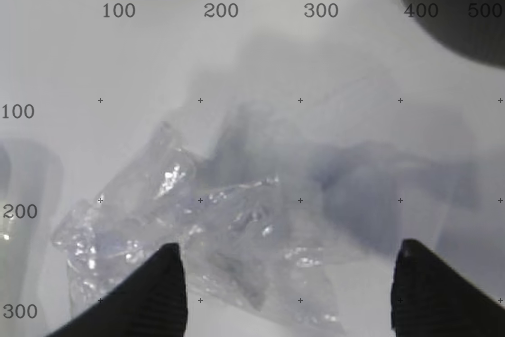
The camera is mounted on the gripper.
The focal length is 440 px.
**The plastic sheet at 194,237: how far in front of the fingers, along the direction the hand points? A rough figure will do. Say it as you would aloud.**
four centimetres

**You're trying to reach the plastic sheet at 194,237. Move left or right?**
left

